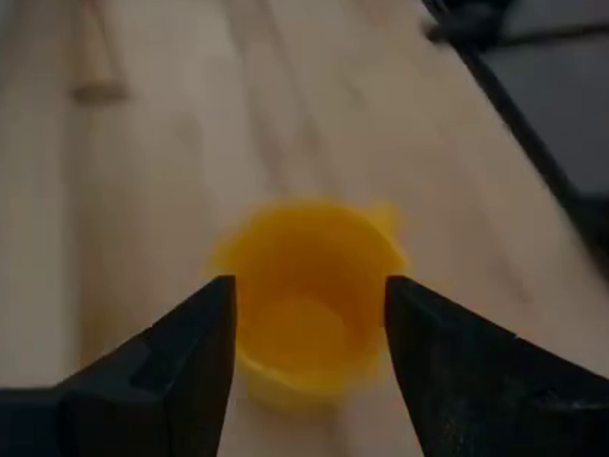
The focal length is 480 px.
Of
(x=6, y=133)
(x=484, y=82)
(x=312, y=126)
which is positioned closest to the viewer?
(x=6, y=133)

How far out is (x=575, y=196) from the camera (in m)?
0.366

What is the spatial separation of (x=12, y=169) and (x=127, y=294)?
147mm

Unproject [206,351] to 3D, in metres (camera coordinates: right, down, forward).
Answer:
(-0.015, 0.019, 0.075)

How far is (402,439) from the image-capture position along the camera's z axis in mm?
269

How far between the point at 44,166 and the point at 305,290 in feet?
0.552

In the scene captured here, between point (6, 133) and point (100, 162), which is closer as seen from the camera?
point (6, 133)

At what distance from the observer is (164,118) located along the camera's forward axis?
387mm

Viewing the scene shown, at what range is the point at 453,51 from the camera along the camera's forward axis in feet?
1.479

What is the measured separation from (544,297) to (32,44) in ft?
1.071

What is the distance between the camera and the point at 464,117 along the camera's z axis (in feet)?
1.333

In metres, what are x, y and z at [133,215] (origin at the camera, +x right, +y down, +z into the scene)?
(-0.122, -0.009, 0.335)

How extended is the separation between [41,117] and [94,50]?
0.282 metres

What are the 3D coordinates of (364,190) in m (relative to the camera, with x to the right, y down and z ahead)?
(0.044, -0.028, 0.360)

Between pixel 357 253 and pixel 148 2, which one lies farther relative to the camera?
pixel 148 2

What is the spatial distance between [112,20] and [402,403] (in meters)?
0.421

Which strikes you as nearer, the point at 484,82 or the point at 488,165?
the point at 488,165

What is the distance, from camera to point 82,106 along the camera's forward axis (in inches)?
15.30

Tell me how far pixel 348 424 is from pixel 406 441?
3.2 cm

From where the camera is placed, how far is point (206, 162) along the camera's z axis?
365 millimetres

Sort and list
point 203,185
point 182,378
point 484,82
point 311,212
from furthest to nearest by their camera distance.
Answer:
1. point 484,82
2. point 203,185
3. point 311,212
4. point 182,378

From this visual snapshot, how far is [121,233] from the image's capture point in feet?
1.071

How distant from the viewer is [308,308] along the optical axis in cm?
30.2
